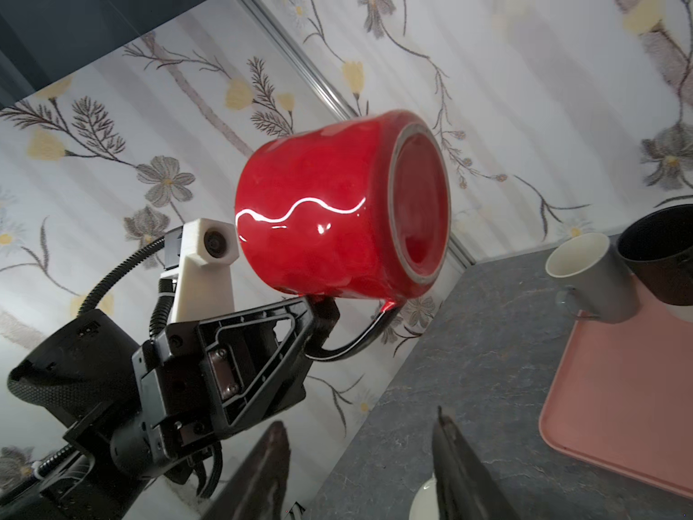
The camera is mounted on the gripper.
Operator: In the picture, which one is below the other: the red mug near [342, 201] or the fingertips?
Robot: the fingertips
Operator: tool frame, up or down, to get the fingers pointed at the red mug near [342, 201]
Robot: up
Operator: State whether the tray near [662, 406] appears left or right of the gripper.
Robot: right
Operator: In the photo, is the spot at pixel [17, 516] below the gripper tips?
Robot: yes
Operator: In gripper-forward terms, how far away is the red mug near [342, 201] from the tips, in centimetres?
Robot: ~5.4 centimetres
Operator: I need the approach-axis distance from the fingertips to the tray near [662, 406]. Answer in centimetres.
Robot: ~15.6 centimetres
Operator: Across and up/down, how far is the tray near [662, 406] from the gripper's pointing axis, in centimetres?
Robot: 31.8 centimetres to the right, 18.1 centimetres down
